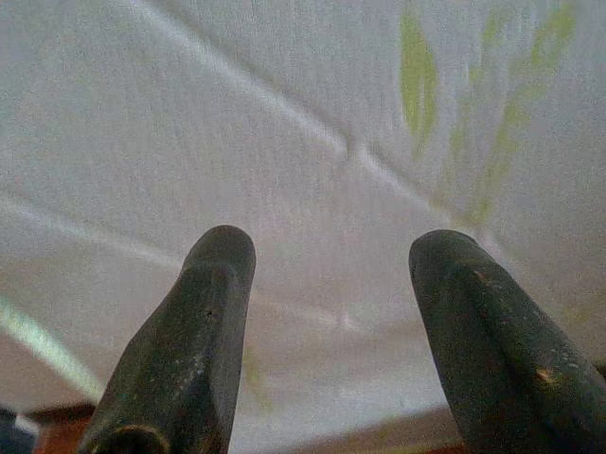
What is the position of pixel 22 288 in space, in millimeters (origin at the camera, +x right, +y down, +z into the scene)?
(-160, 34, 217)

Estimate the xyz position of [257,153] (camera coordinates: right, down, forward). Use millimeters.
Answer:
(-20, -32, 164)

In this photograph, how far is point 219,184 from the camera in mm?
173

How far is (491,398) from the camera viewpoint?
0.204ft

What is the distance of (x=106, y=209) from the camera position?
179mm

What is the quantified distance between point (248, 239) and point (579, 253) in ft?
0.77

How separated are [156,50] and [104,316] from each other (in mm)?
181

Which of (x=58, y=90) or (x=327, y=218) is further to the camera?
(x=327, y=218)

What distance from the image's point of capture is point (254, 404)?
0.39 m

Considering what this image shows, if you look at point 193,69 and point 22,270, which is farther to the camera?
point 22,270

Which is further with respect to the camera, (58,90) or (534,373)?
(58,90)

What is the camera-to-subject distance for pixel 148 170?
0.542ft

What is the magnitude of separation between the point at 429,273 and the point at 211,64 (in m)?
0.10

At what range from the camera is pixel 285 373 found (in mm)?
334

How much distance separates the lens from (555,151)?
175mm

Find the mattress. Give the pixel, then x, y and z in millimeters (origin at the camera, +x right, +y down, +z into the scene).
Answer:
(312,122), at (4, -43, 155)

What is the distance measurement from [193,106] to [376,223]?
0.11 metres

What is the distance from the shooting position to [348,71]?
14.1 cm
